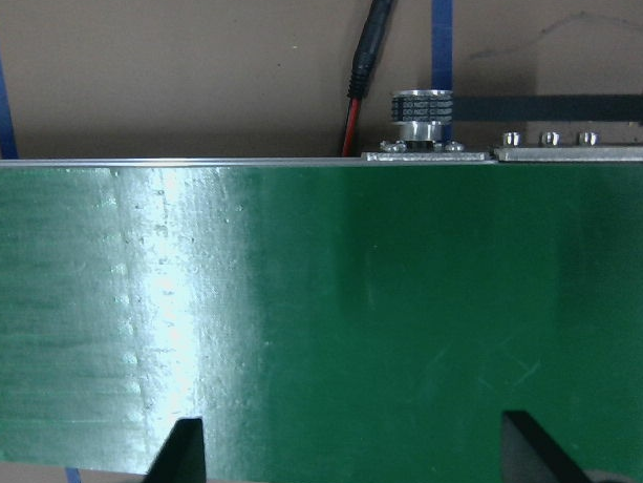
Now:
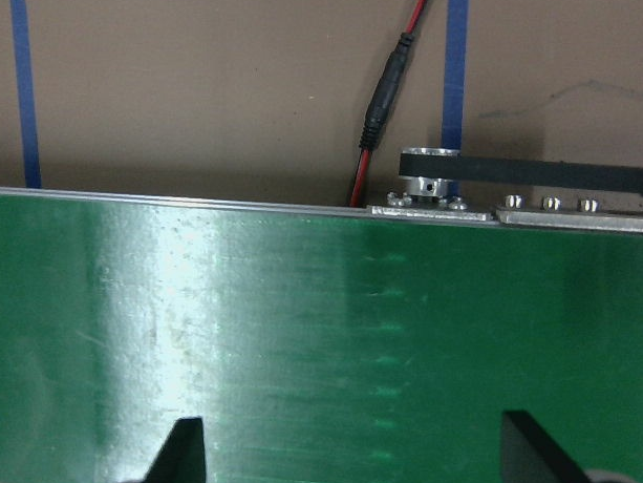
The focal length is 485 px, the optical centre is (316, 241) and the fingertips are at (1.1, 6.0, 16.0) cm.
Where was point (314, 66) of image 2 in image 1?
[296, 13]
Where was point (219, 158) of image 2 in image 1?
[203, 117]
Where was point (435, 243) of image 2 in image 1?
[433, 186]
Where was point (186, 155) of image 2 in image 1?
[167, 117]
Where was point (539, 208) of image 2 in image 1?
[538, 144]
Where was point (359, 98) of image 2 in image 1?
[344, 44]
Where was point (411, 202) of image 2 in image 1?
[406, 148]
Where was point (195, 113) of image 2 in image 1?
[174, 72]
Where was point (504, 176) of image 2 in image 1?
[499, 115]
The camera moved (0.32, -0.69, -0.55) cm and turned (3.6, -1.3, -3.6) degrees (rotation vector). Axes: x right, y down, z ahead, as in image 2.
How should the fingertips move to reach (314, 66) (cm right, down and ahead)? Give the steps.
In image 1: (296, 13)
Lens distortion: small
Corrected for the turn = (296, 13) rotated by (-3.6, 1.3, 3.6) degrees = (320, 49)
Shift in y = 49 − 66 = -17 px
Pixels from centre = 49 − 241 = -192 px
Depth = (focal length × move down − pixels from centre × move ahead) ÷ shift = (485 × (-0.69) − (-192) × (-0.55)) ÷ (-17) = (-334.65 − 105.6) ÷ (-17) = -440.25 ÷ (-17) = 25.9 cm
Right of the camera = (x − centre x) × depth ÷ focal length = (314 − 316) × 25.9 ÷ 485 = -0.1 cm
Down from the camera = (y − centre y) × depth ÷ focal length = (66 − 241) × 25.9 ÷ 485 = -9.3 cm
Offset = (right, down, depth) − fingertips = (-0.1, -9.3, 25.9) − (1.1, 6.0, 16.0) = (-1.2, -15.3, 9.9) cm
Would the fingertips close on that exact spot? no
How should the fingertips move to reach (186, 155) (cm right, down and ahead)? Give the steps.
In image 1: (167, 117)
Lens distortion: small
Corrected for the turn = (167, 117) rotated by (-3.6, 1.3, 3.6) degrees = (188, 141)
Shift in y = 141 − 155 = -14 px
Pixels from centre = 141 − 241 = -100 px
Depth = (focal length × move down − pixels from centre × move ahead) ÷ shift = (485 × (-0.69) − (-100) × (-0.55)) ÷ (-14) = (-334.65 − 55) ÷ (-14) = -389.65 ÷ (-14) = 27.8 cm
Right of the camera = (x − centre x) × depth ÷ focal length = (186 − 316) × 27.8 ÷ 485 = -7.5 cm
Down from the camera = (y − centre y) × depth ÷ focal length = (155 − 241) × 27.8 ÷ 485 = -4.9 cm
Offset = (right, down, depth) − fingertips = (-7.5, -4.9, 27.8) − (1.1, 6.0, 16.0) = (-8.6, -10.9, 11.8) cm
Would the fingertips close on that exact spot? no
